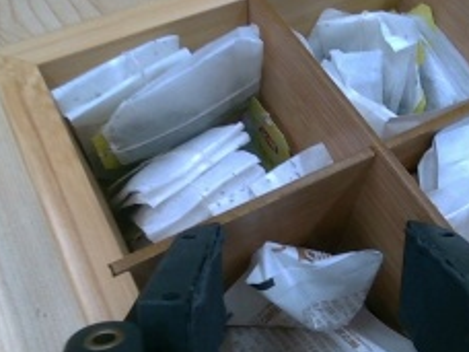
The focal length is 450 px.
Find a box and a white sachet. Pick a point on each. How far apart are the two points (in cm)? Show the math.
Box: at (344, 208), depth ≈ 12.9 cm
White sachet: at (179, 106), depth ≈ 13.8 cm
Offset in the image plane ≈ 5.9 cm
Depth offset = 13.8 - 12.9 = 0.9 cm
Distance = √(offset in the image plane² + depth offset²) = √(5.9² + 0.9²) = 6.0 cm
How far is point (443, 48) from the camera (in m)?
0.163
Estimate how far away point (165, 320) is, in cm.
6.8
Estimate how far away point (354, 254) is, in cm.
10.4
